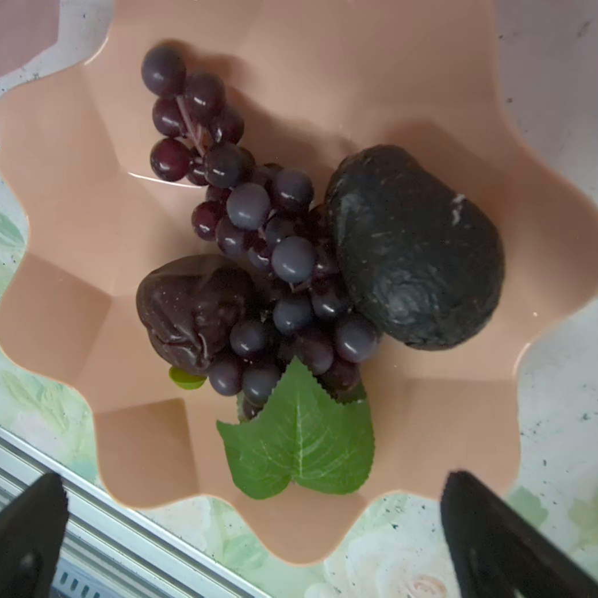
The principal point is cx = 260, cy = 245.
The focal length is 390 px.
### Locate the dark avocado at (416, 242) in 3D relative to the camera. Output x, y, z in inches, where the axes are x right, y down, z forward.
(2.1, -0.4, 5.0)

